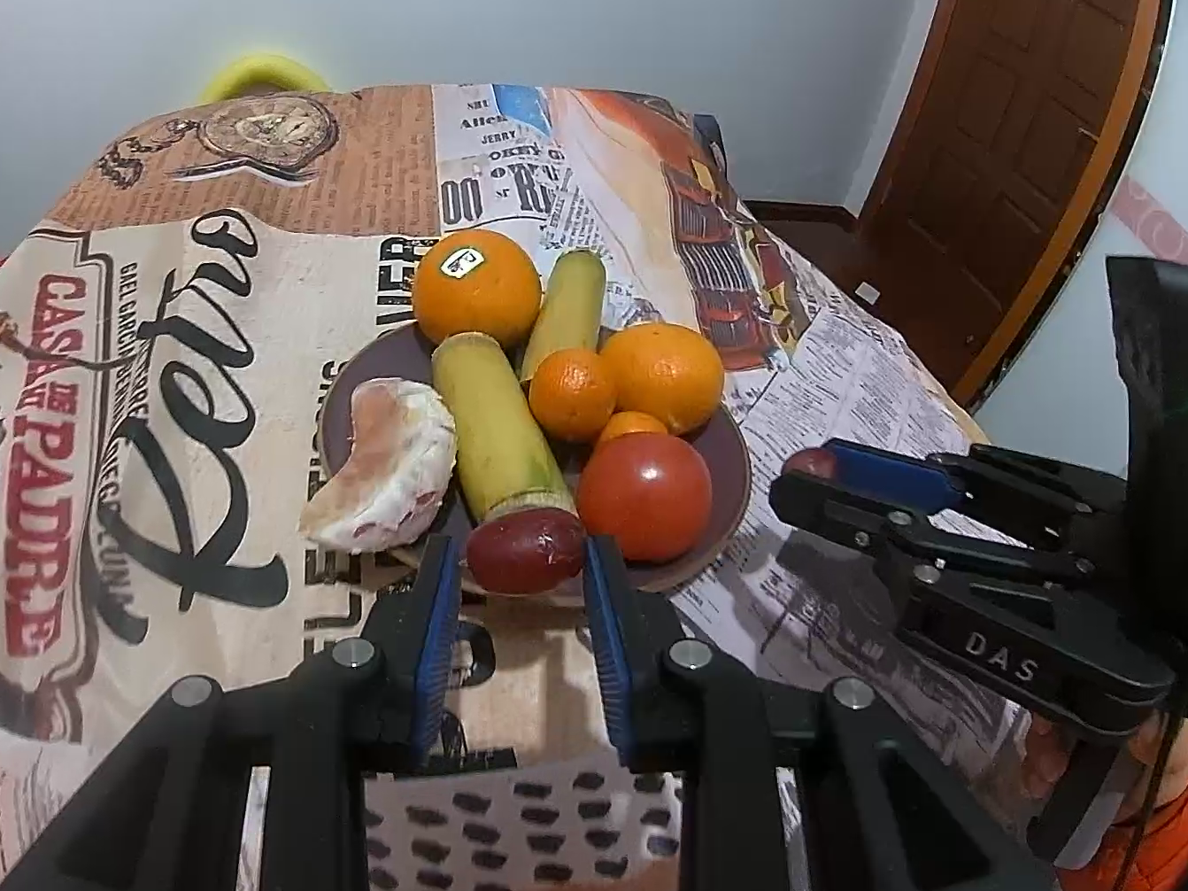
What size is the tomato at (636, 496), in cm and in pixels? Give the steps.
True span: about 4.9 cm
Edge pixels: (577, 492), (711, 501)
Span in pixels = sqrt((711 - 577)^2 + (501 - 492)^2) = 134 px
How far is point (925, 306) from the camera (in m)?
1.621
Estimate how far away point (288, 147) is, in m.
0.393
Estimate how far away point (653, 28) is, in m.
1.134
